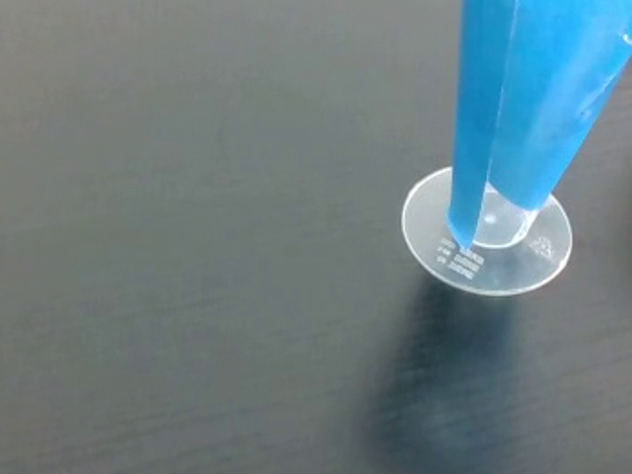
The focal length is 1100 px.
Q1. How much distance separates the camera from the surface at (227, 149) in mm?
A1. 363

Q2. Taking 200mm as the threshold, is the paper cone at (560, 53) beyond it from the camera?
A2. Yes.

Q3. Which has the lower depth value, the surface at (404, 31) or the surface at (238, 184)?
A3. surface at (238, 184)

